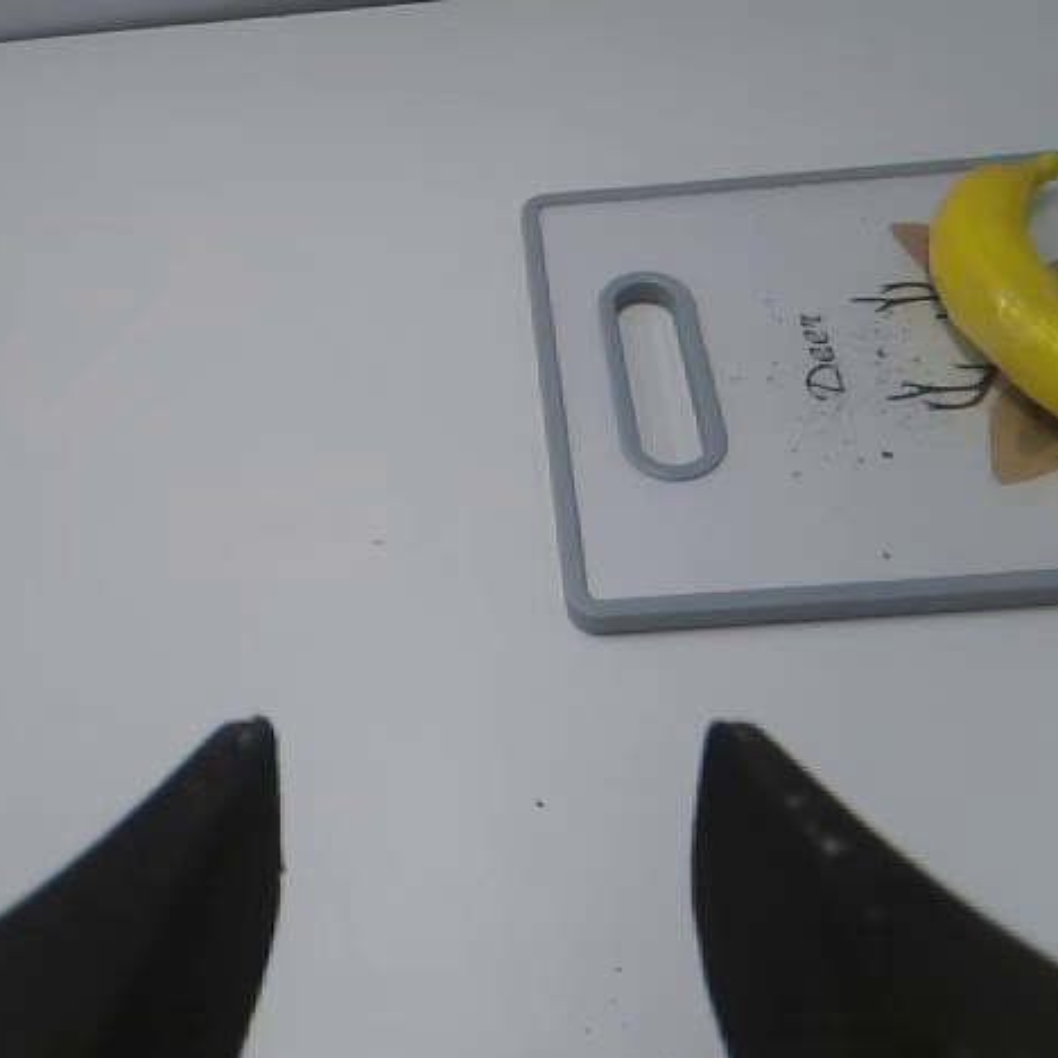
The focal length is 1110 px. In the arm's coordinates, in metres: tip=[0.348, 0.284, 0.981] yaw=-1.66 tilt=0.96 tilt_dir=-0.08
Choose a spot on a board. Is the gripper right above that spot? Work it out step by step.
Board: at (731, 597)
Where the gripper would land: below the image
Offset right in the image ≈ 0.087 m
Offset up in the image ≈ 0.150 m
Image right, in the arm's axes = (cos(yaw), sin(yaw)) = (cos(-1.66), sin(-1.66)) = (-0.089, -0.996)
Image up, in the arm's axes = (-sin(yaw), cos(yaw)) = (0.996, -0.089)
Move = offset right × image right + offset up × image up = 0.087 × (-0.089, -0.996) + 0.150 × (0.996, -0.089) = (0.142, -0.100) m
New position = tip + move = (0.348, 0.284) + (0.142, -0.100) = (0.490, 0.184) m
Distance to move = √(0.142² + (-0.100)²) = 0.174 m
Lined up (within 0.02 m)? 0.174 ≥ 0.02, so no
